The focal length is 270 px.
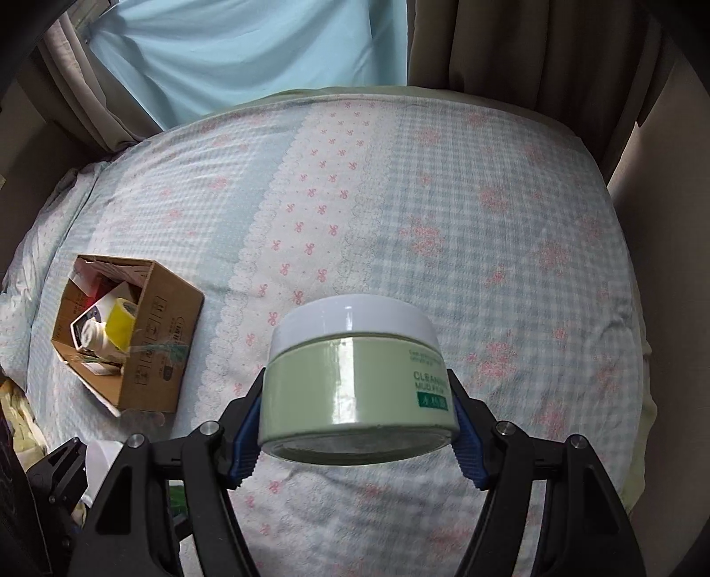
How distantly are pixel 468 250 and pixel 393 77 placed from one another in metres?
0.666

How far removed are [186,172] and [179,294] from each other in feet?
1.115

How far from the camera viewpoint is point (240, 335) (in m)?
0.297

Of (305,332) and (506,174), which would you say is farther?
(506,174)

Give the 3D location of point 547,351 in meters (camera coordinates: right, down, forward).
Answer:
(0.200, 0.053, 0.226)

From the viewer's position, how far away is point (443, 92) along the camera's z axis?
42.1 cm

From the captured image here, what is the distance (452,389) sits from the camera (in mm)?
97

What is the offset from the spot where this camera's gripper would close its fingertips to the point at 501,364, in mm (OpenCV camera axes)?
(143, 27, 104)

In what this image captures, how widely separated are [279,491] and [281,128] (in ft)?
1.880

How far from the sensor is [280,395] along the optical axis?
0.255 ft

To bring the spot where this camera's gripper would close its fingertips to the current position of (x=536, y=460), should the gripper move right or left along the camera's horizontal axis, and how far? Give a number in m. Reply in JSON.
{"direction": "right", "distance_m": 0.056}

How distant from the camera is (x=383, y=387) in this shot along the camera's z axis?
0.071m

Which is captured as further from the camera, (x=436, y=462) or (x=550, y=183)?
(x=550, y=183)

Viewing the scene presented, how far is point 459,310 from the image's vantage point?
0.262 m

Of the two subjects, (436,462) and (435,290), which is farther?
(435,290)

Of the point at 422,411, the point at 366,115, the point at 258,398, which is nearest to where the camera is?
the point at 422,411

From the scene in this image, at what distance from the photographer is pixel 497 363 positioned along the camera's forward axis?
0.234 m

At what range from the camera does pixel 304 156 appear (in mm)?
388

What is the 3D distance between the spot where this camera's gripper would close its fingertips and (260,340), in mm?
192

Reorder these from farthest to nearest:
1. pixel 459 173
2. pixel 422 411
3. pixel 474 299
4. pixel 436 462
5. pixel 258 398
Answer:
pixel 459 173 → pixel 474 299 → pixel 436 462 → pixel 258 398 → pixel 422 411

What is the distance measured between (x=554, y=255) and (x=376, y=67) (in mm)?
717

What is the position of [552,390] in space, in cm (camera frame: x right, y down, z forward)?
(20.0, 9.2, 21.0)

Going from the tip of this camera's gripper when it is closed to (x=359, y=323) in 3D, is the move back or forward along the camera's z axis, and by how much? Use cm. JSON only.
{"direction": "back", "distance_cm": 4.5}

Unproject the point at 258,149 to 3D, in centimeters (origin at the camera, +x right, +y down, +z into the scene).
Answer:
(-17.6, -27.5, 42.0)

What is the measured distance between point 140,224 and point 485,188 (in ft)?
2.041

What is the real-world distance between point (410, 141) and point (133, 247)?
0.541 meters

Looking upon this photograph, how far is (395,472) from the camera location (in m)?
0.217
